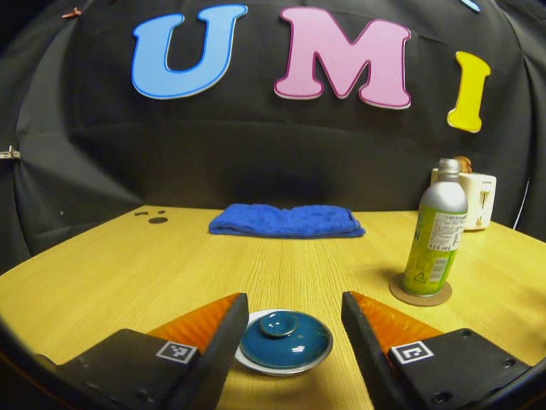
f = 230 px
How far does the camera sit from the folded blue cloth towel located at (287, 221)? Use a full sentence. Looking through the camera, the folded blue cloth towel located at (287, 221) is about 0.543 metres away.
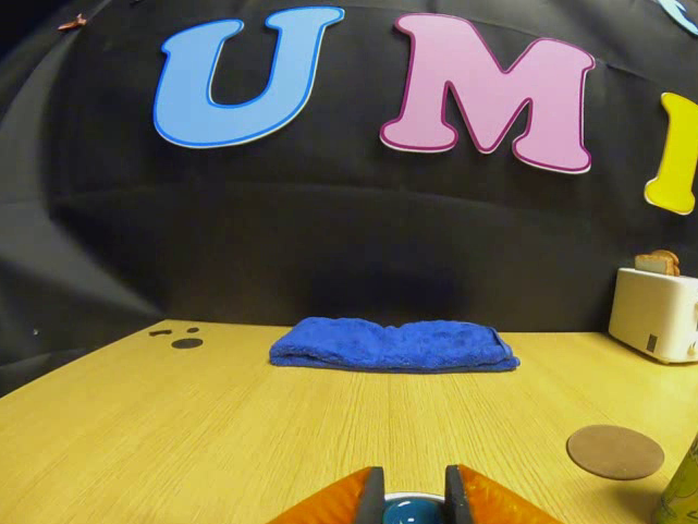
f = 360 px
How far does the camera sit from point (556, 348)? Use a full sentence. Looking through the camera, point (556, 348) is about 0.529 metres away.
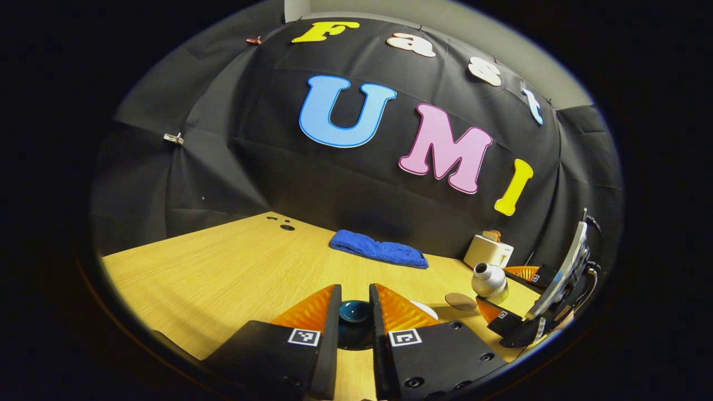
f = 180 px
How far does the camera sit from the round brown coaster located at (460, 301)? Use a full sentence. Looking through the camera, the round brown coaster located at (460, 301) is about 0.334 metres away.
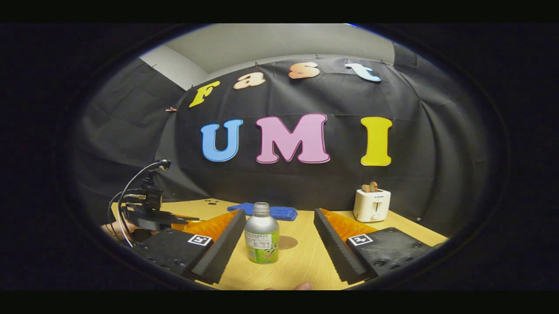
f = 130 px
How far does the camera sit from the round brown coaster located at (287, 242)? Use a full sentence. Looking through the camera, the round brown coaster located at (287, 242) is about 0.338 metres away.
